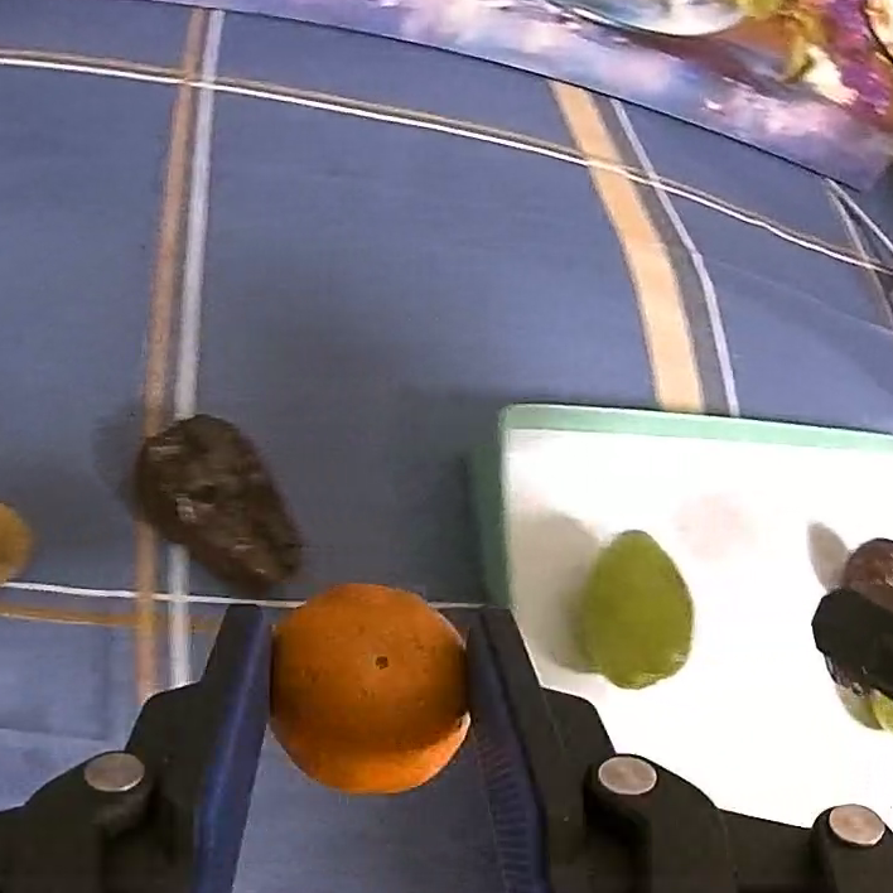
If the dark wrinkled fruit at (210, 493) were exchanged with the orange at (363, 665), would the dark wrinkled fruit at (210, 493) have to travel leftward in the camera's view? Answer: No.
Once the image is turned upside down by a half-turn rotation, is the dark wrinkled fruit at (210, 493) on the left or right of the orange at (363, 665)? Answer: Right.
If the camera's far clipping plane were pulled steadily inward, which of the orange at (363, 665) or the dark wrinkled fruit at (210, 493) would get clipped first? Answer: The dark wrinkled fruit.
